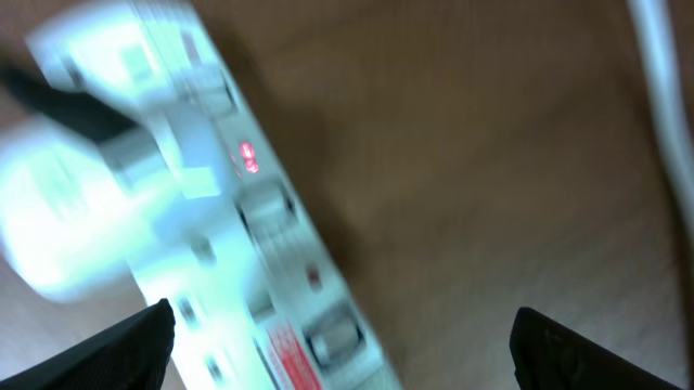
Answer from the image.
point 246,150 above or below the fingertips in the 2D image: Above.
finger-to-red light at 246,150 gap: 0.079 m.
